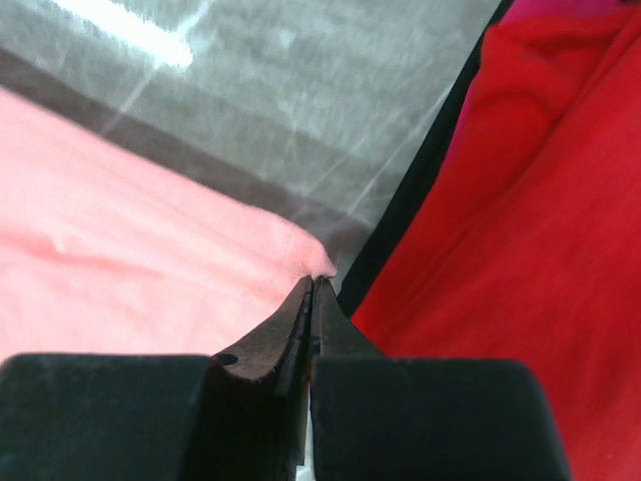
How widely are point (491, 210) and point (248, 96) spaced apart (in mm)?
123

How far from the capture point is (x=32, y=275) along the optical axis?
202mm

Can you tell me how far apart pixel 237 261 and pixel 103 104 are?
0.317ft

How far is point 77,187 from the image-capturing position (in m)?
0.188

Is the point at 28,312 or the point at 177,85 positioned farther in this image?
the point at 28,312

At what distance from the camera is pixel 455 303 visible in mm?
154

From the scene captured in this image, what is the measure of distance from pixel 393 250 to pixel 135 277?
135 millimetres

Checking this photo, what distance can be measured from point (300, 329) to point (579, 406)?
158mm

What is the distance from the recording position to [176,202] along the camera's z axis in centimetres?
19.5

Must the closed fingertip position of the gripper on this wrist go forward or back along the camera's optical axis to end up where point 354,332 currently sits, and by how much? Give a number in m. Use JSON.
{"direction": "back", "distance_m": 0.056}

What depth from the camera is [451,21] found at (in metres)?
0.189

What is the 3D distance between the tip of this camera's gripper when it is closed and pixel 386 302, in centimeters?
4.6

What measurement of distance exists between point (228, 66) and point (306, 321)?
0.136 metres

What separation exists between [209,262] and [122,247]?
4.5cm

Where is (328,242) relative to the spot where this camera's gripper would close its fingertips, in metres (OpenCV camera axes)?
(0.005, -0.017, 0.070)

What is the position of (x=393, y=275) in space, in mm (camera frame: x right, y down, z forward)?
(30, 17, 184)

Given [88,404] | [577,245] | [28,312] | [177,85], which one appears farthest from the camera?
[28,312]

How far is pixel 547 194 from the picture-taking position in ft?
0.452

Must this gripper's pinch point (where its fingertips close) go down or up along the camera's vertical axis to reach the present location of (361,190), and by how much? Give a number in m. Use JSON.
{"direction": "up", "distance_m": 0.044}

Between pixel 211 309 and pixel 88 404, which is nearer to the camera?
pixel 88 404

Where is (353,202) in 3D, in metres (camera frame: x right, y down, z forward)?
(0.013, -0.019, 0.214)

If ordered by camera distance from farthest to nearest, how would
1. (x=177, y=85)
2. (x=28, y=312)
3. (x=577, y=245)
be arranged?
(x=28, y=312) > (x=177, y=85) > (x=577, y=245)

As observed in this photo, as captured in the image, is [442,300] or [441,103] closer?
[442,300]

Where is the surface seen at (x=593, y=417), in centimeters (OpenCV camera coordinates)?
(12.4, 8.4, 18.3)

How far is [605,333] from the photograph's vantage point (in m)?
0.170

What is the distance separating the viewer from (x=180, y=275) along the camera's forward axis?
0.203 metres

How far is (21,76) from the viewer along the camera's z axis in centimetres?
17.5
